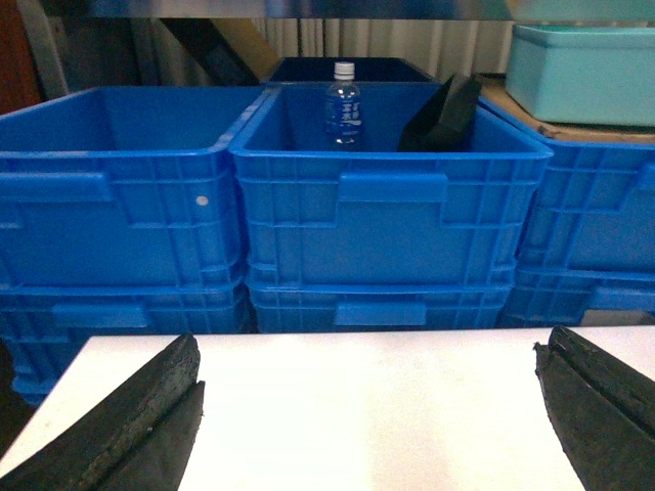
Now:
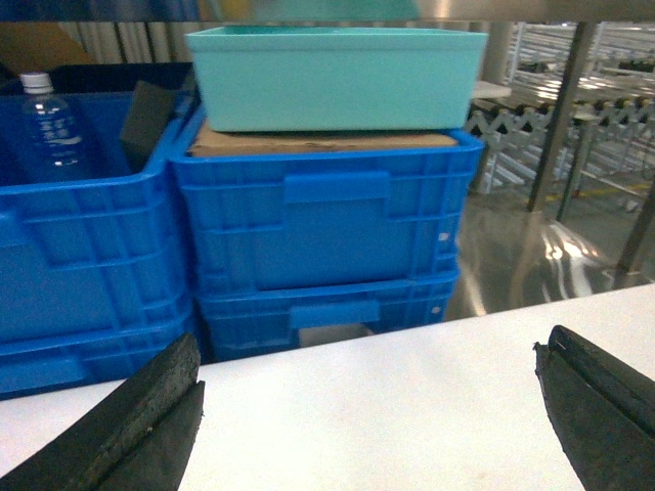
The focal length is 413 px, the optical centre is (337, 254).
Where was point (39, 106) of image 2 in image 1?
[340, 91]
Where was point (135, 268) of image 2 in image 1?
[503, 234]
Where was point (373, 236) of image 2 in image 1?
out of view
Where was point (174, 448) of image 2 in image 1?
on the gripper
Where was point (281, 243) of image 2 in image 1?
[607, 227]
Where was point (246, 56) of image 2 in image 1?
[600, 53]
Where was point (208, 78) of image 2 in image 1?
[555, 71]
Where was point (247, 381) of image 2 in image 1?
hidden
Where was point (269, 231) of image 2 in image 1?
[602, 214]
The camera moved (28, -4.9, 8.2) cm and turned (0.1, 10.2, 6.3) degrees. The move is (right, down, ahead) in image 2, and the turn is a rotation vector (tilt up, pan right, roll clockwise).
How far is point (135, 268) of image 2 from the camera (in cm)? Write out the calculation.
In image 1: (503, 234)
Lens distortion: small
Corrected for the turn = (503, 234) rotated by (-0.1, -10.2, -6.3) degrees = (420, 222)
Disparity in x = 420 - 135 = 285 px
Pixels from centre = 420 - 337 = 83 px
Depth = (focal length × move right - pixels from centre × move ahead) / disparity = (413 × 28 - 83 × 8.2) / 285 = (11564 - 680.6) / 285 = 10883.4 / 285 = 38.2 cm
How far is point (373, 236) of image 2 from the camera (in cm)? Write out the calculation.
In image 1: out of view, so can't triangulate
Estimated depth ≈ 46.2 cm
